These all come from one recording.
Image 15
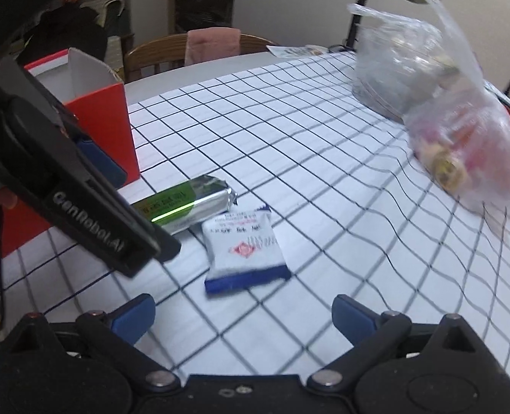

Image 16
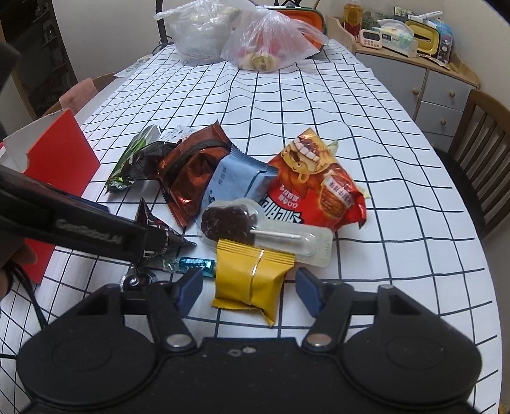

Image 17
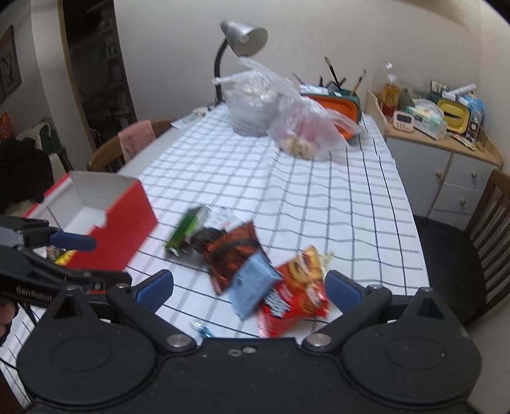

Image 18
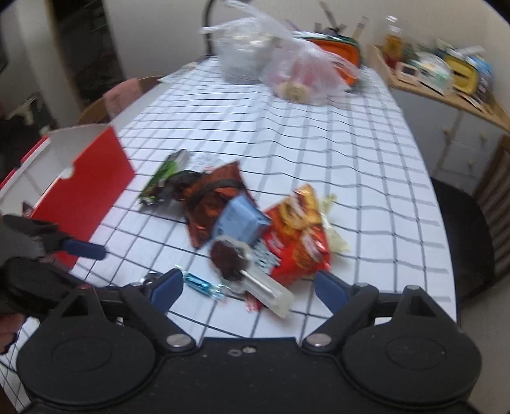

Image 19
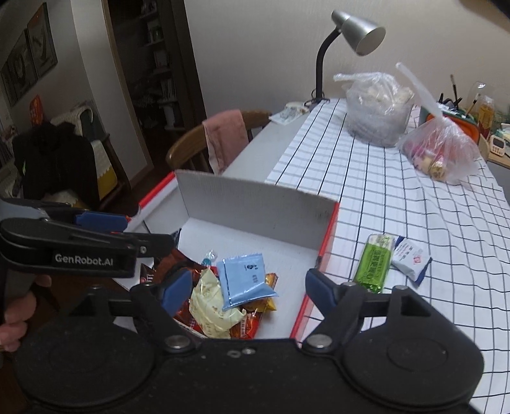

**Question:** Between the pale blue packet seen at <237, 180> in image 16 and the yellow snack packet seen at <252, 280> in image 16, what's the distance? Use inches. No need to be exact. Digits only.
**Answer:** 3

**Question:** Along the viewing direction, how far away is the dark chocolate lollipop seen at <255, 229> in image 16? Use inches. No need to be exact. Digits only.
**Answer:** 7

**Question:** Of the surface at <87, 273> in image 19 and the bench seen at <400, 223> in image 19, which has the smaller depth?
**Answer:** surface at <87, 273> in image 19

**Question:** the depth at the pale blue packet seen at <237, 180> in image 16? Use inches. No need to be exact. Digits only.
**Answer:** 7

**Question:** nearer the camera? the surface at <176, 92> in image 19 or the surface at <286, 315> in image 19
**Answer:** surface at <286, 315> in image 19

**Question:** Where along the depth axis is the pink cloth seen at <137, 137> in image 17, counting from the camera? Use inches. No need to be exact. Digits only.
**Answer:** 33

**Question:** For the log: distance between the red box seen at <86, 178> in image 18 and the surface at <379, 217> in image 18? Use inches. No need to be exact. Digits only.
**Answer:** 16

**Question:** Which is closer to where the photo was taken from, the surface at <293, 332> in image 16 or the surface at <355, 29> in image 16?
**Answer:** surface at <293, 332> in image 16

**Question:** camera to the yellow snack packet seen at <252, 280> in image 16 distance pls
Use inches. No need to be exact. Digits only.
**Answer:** 6

